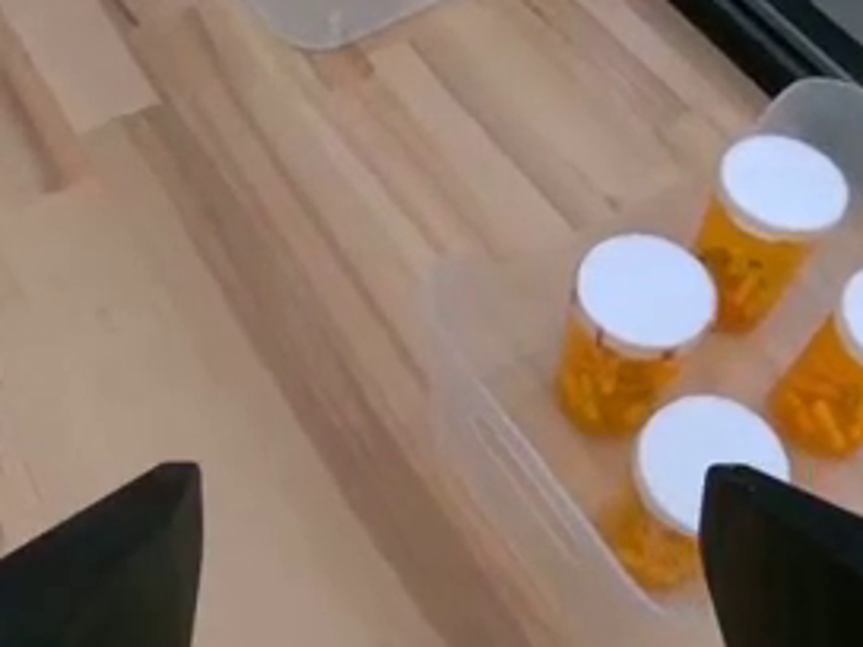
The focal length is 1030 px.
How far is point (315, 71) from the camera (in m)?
0.48
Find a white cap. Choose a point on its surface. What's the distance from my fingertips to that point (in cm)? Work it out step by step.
Where the fingertips would meet: at (469, 506), depth ≈ 10.9 cm
White cap: at (702, 432), depth ≈ 31.1 cm
Forward = object depth - fingertip depth = 31.1 - 10.9 = 20.2 cm
Right of the fingertips ≈ 9.0 cm
Down from the fingertips ≈ 1.2 cm
Distance = √(forward² + right² + down²) = √(20.2² + 9.0² + 1.2²) = 22.1 cm
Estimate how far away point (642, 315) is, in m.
0.33
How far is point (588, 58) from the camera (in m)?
0.50
